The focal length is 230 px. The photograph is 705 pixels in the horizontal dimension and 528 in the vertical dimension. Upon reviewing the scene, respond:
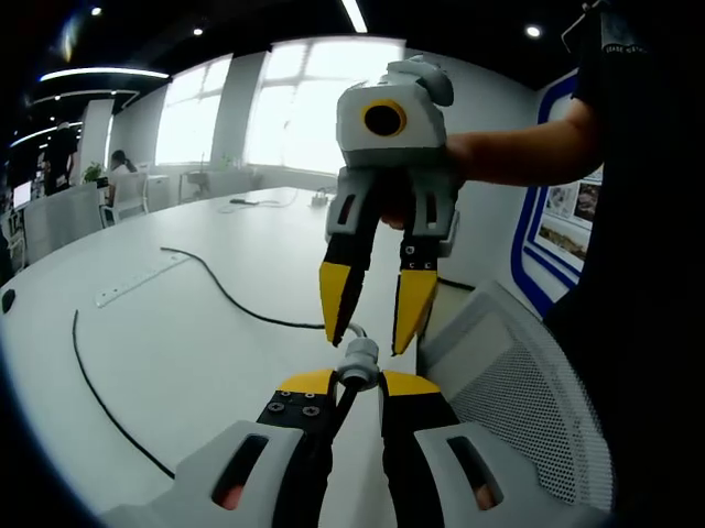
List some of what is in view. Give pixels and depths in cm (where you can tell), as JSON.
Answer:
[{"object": "gland", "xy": [358, 361], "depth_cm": 11.7}, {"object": "thin black cable", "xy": [344, 407]}]

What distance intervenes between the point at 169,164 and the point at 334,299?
190.70 inches

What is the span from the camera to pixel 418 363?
364 mm

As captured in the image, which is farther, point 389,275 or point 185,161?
point 185,161

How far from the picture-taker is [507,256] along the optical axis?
193.6 cm

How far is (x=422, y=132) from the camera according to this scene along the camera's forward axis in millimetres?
129

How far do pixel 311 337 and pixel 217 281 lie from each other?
0.251 meters

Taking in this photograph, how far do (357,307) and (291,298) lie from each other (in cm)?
13.3

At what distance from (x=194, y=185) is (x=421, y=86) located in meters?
3.542

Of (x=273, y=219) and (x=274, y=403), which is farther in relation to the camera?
(x=273, y=219)

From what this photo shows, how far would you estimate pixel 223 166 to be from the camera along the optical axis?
8.936 feet

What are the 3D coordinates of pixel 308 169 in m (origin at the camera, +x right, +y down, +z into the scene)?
(-0.554, -1.127, 2.514)

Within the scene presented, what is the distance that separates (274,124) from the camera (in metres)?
2.419

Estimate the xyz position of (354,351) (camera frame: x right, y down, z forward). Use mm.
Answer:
(-1, 47, 125)

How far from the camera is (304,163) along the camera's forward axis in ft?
8.255

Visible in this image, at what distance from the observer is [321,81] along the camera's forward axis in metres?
2.089

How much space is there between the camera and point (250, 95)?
227.8 cm
